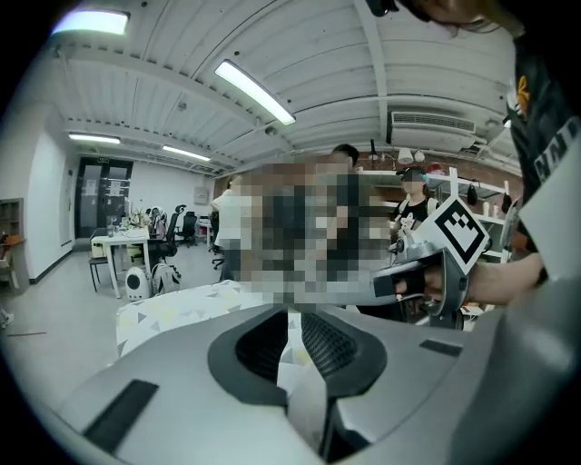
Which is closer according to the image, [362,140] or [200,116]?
[200,116]

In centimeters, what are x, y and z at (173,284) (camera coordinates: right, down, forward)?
(-145.6, 65.1, 136.2)

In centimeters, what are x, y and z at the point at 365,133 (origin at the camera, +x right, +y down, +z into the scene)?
(134.0, -178.5, 196.1)

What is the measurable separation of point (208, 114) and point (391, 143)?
3.097m

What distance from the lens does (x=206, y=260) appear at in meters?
2.901

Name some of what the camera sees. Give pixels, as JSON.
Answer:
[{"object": "cloth", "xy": [293, 363]}]

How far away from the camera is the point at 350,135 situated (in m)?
2.142

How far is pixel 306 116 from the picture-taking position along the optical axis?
1.839 meters

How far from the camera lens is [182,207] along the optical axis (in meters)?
1.914

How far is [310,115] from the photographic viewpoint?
1.809 metres

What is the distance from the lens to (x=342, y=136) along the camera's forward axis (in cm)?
222.2

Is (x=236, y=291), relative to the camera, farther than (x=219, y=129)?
No

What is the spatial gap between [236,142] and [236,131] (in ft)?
1.526

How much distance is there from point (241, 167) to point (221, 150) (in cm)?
80.2

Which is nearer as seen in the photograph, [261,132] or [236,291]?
[236,291]

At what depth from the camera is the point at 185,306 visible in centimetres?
49.2

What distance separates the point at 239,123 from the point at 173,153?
2.307 metres

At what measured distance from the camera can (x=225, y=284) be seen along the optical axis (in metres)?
0.754
